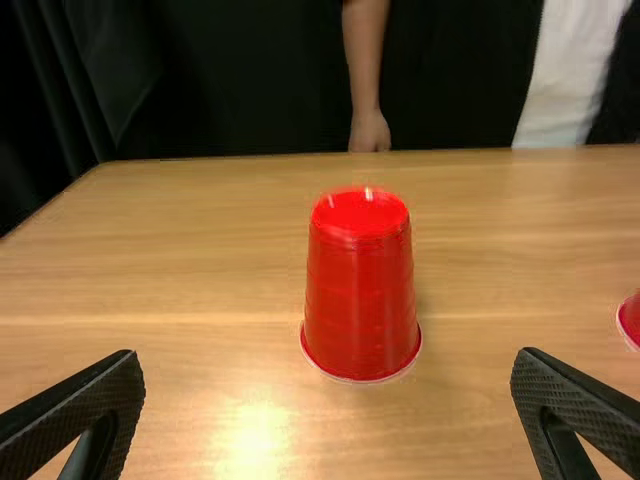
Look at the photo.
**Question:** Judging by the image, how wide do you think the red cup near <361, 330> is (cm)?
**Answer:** 7 cm

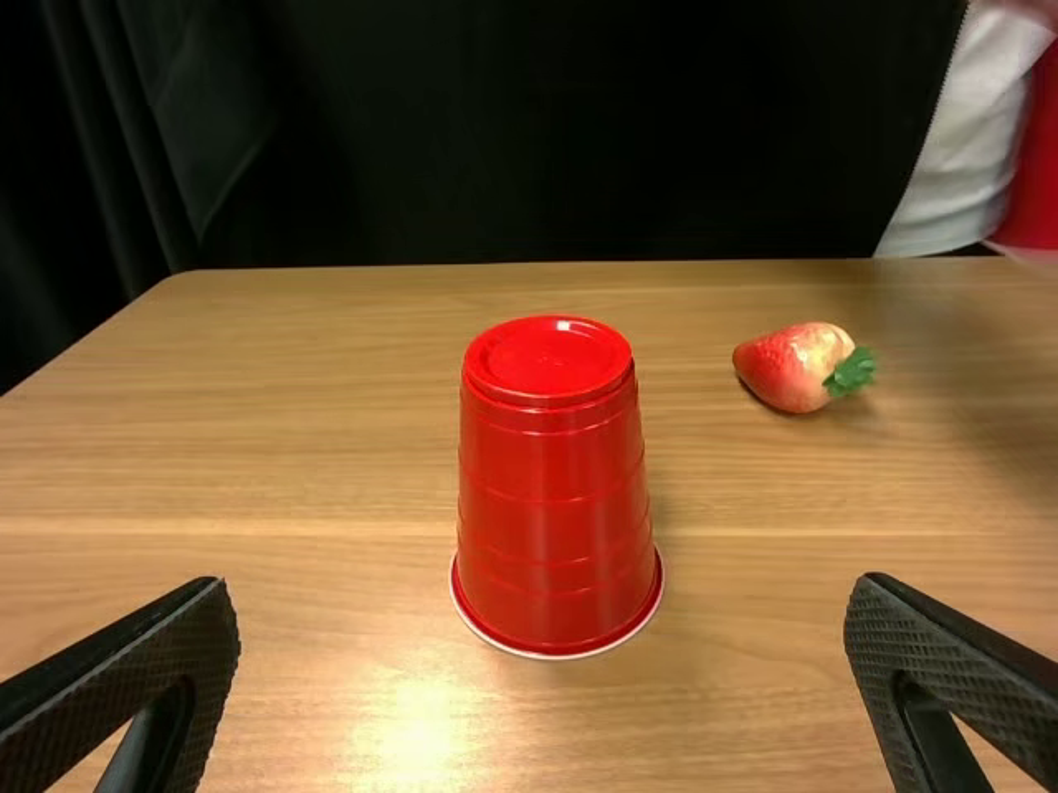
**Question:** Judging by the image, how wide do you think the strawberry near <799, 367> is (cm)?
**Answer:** 7 cm

